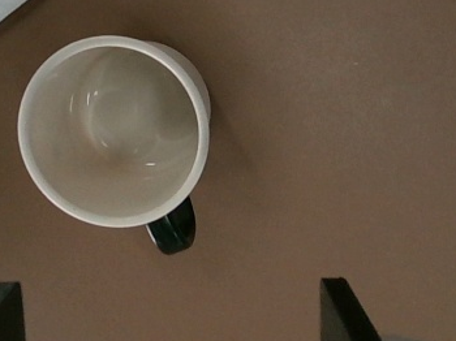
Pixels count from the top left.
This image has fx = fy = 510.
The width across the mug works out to 10 cm.
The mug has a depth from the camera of 33 cm.
